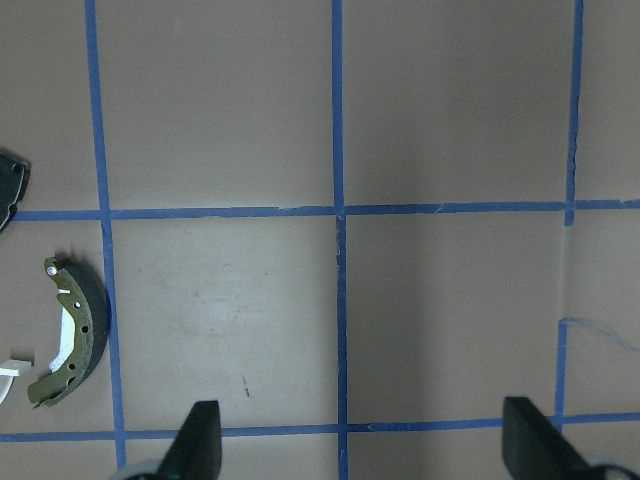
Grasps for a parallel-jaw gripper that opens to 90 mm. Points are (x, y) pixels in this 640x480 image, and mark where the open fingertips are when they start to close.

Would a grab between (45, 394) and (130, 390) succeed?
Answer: No

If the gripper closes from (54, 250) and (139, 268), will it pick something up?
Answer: No

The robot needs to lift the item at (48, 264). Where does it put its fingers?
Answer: [[40, 333], [127, 332]]

